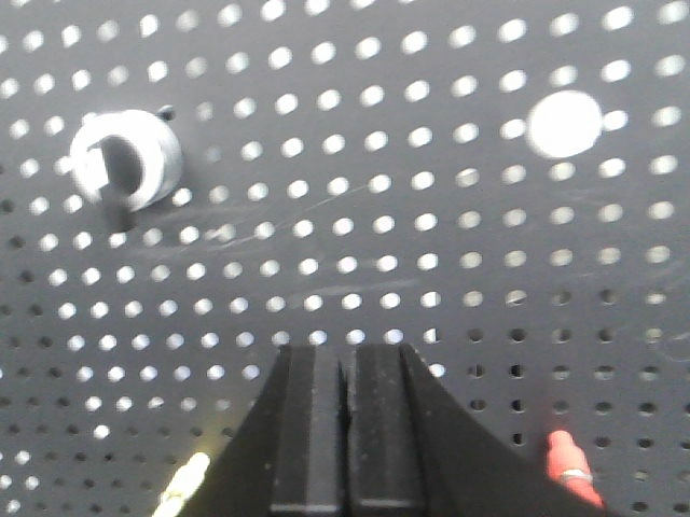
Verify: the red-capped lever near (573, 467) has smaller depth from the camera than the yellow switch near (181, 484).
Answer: Yep.
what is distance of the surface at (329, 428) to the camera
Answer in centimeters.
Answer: Approx. 8.4 centimeters.
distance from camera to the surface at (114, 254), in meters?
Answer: Approx. 0.237 meters.
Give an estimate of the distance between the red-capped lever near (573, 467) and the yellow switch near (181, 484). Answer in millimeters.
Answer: Approx. 170 millimeters.
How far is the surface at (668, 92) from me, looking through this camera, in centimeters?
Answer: Approx. 18.0 centimeters.
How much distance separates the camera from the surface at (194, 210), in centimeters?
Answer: Approx. 22.4 centimeters.
